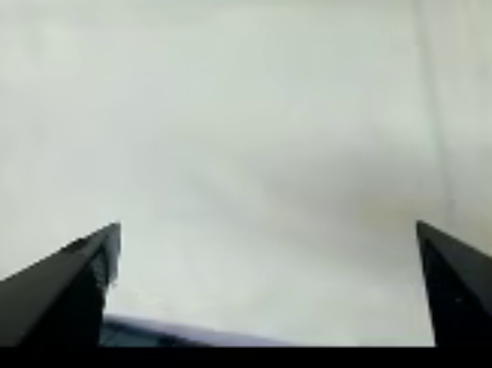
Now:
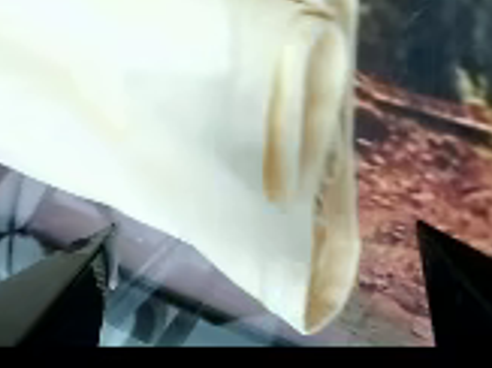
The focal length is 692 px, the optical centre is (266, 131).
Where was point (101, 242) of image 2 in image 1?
on the gripper
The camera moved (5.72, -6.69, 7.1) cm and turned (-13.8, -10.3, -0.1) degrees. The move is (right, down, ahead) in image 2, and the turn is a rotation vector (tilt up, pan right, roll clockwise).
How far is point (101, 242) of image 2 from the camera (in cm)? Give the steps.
In image 1: it moves with the camera, so can't triangulate
Depth ≈ 17.9 cm
